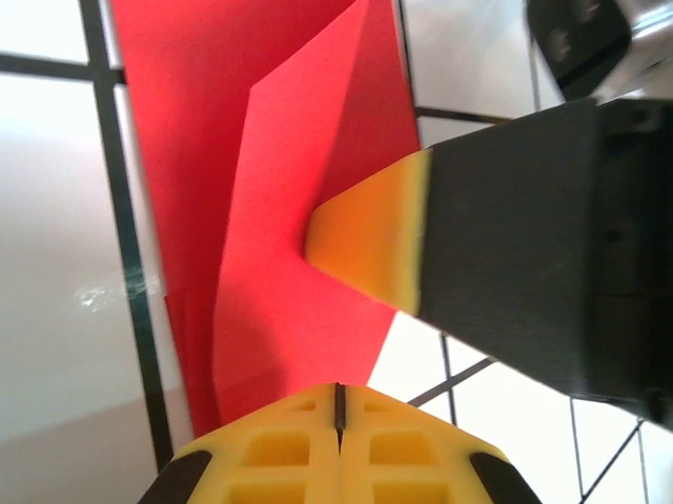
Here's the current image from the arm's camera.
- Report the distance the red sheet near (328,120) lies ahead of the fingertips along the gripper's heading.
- 5.9 cm.
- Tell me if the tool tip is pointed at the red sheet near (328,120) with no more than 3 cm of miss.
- Nope.
